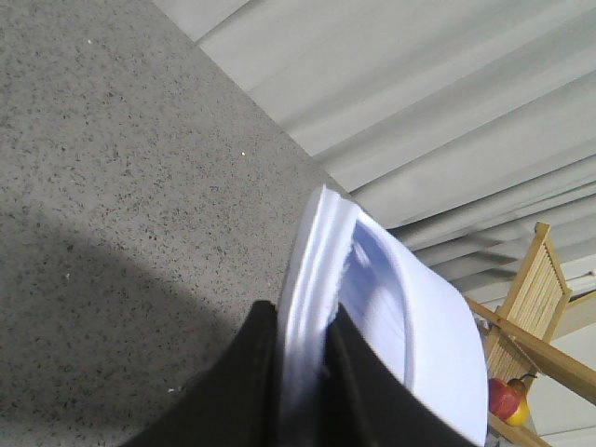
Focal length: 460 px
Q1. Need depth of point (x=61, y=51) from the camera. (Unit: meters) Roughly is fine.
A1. About 0.34m

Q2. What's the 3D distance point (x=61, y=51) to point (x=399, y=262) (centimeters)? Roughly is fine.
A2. About 31cm

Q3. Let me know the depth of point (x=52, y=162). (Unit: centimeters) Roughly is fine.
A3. About 29cm

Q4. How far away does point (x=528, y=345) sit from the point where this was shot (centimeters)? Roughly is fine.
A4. About 81cm

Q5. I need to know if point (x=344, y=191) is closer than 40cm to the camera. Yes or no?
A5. No

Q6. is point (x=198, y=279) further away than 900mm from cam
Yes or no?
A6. No

